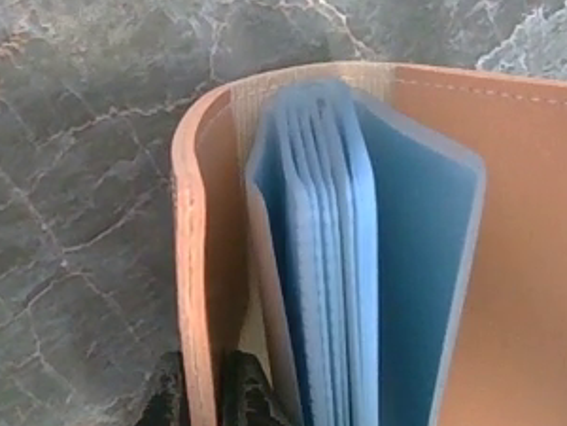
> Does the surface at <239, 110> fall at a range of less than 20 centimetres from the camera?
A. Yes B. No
A
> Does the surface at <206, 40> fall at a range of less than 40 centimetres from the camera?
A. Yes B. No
A
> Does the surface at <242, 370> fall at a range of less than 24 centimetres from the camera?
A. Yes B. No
A
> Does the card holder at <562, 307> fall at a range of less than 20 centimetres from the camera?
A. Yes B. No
A
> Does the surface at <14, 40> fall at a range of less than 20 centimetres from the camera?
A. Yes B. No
A
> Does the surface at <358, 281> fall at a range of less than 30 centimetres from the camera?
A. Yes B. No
A
